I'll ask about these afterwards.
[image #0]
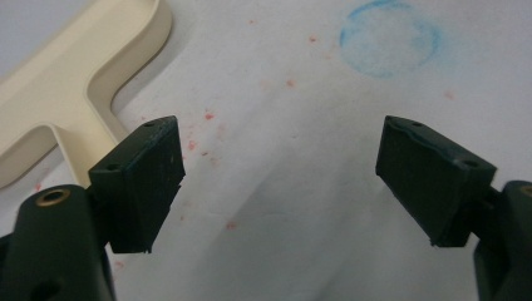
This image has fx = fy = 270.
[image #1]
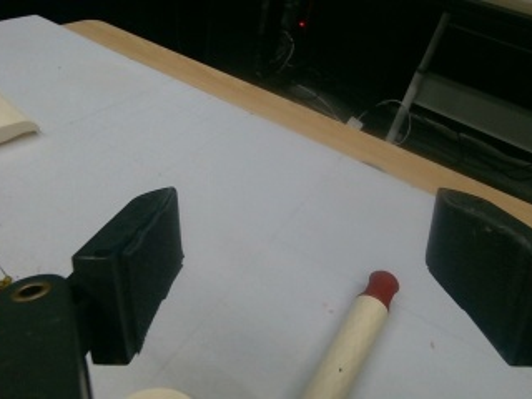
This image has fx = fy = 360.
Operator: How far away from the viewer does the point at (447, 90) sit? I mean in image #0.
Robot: 11.7 cm
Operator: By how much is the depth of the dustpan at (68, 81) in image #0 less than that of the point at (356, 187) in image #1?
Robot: 17.1 cm
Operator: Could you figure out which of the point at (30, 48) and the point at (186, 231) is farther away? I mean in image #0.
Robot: the point at (30, 48)
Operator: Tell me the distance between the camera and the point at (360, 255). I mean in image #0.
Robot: 10.2 cm
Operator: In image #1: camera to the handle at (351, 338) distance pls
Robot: 22.5 cm
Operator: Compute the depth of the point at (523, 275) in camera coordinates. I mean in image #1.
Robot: 6.7 cm
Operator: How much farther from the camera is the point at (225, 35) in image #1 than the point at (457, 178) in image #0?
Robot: 146.1 cm
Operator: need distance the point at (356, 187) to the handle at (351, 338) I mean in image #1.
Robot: 16.9 cm
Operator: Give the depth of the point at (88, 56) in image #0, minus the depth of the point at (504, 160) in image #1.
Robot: -145.2 cm
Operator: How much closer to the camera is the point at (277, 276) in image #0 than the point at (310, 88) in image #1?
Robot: 181.6 cm
